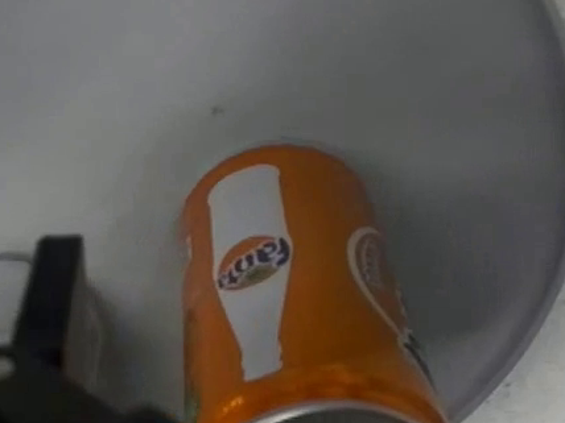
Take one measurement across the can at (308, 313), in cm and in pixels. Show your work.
True span ≈ 5.2 cm
Opposite edges: (184, 327), (403, 304)
Span in the image = √((403 − 184)² + (327 − 304)²) = 220 px
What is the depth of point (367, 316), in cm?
21.2
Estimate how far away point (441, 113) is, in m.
0.267
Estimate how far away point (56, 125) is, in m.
0.278
